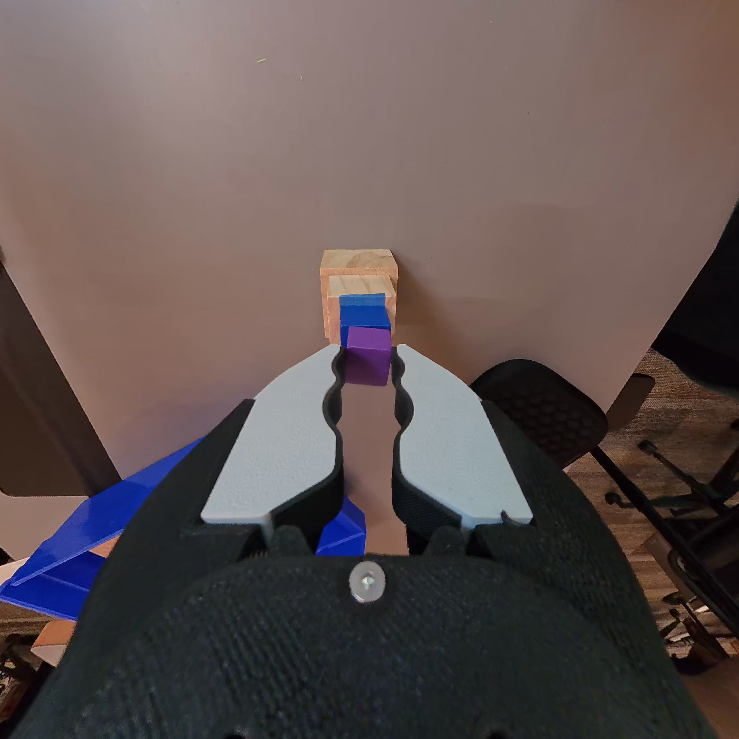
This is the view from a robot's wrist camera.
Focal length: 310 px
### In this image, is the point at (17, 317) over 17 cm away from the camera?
yes

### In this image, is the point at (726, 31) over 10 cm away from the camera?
yes

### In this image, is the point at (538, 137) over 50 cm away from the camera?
no

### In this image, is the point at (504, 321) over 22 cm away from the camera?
yes

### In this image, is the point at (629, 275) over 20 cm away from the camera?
yes

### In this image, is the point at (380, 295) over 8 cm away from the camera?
yes

